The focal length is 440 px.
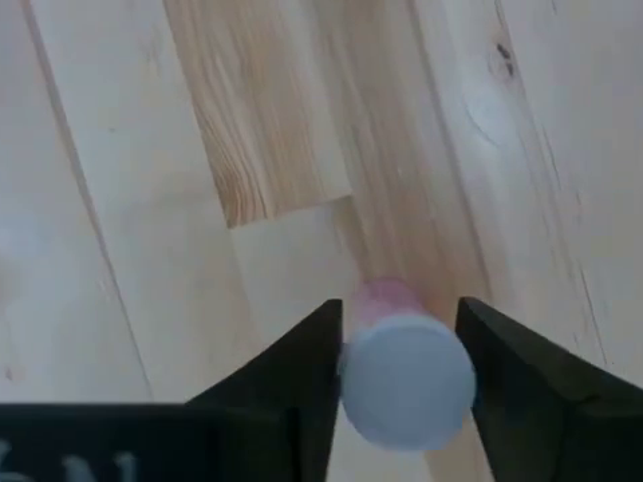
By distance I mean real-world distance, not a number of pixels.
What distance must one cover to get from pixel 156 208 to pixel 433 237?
3.65 inches

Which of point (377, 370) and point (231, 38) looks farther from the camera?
point (231, 38)

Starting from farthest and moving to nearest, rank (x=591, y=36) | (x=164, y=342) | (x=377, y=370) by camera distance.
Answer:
(x=164, y=342)
(x=591, y=36)
(x=377, y=370)

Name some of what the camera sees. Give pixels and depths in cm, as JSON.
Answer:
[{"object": "tabletop", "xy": [129, 176], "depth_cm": 15.2}]

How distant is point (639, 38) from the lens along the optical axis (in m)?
0.12

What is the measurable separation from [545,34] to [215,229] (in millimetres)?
122

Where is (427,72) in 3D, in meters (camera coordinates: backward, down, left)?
(-0.135, -0.053, -0.034)

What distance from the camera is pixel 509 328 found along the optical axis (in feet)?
0.27

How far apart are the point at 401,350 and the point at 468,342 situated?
0.061 ft

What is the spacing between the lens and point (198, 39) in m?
0.15

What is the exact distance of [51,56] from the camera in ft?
0.50

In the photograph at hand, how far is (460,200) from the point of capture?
135mm

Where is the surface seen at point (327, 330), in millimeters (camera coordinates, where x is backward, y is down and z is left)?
(-85, 17, -1)

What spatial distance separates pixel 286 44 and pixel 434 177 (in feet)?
0.21

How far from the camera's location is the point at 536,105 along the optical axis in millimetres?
130

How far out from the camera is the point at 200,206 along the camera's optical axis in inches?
5.84

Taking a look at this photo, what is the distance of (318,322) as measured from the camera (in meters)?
0.09

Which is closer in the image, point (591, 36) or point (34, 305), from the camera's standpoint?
point (591, 36)
